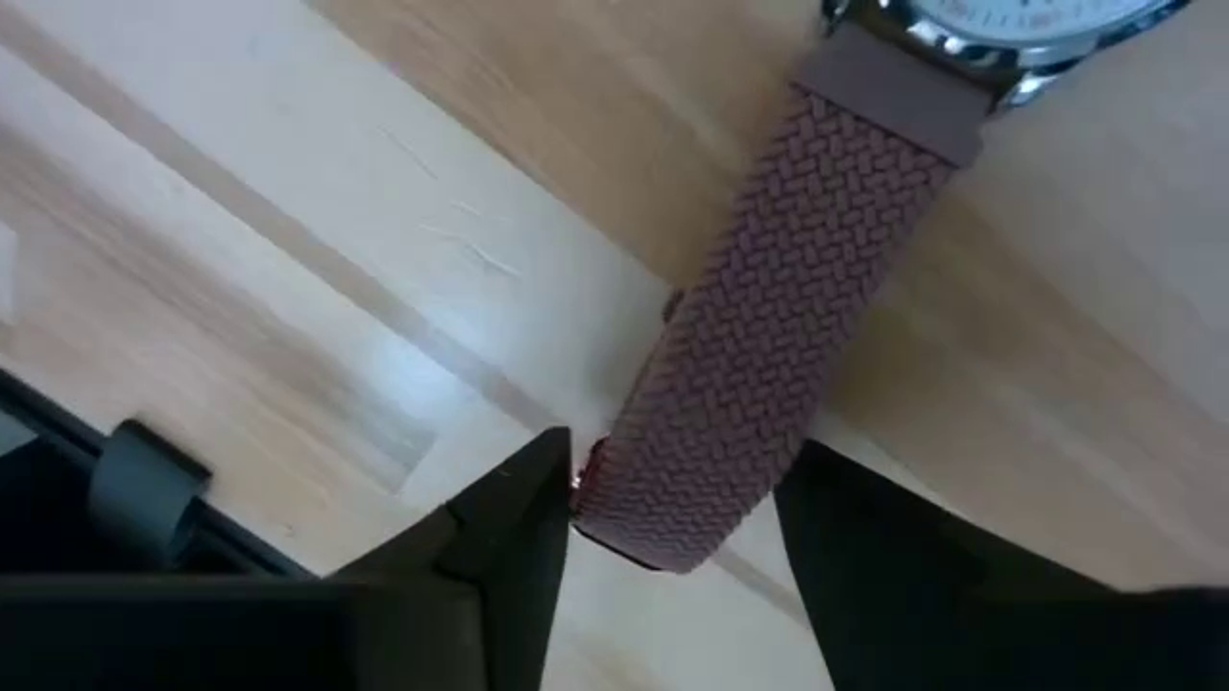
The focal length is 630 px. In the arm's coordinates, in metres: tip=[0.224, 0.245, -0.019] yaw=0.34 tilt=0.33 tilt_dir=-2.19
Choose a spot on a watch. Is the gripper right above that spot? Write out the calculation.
Watch: pixel (826, 229)
Going straight down, the gripper lands at: (677, 456)
Error right in the picture ≈ 0.016 m
Error up in the picture ≈ 0.049 m
Picture right, in the arm's axes = (cos(yaw), sin(yaw)) = (cos(0.34), sin(0.34)) = (0.943, 0.333)
Picture up, in the arm's axes = (-sin(yaw), cos(yaw)) = (-0.333, 0.943)
Move = error right × picture right + error up × picture up = 0.016 × (0.943, 0.333) + 0.049 × (-0.333, 0.943) = (-0.001, 0.052) m
New position = tip + move = (0.224, 0.245) + (-0.001, 0.052) = (0.223, 0.297) m
Length of the move = √((-0.001)² + 0.052²) = 0.052 m
Lined up (within 0.02 m)? 0.052 ≥ 0.02, so no
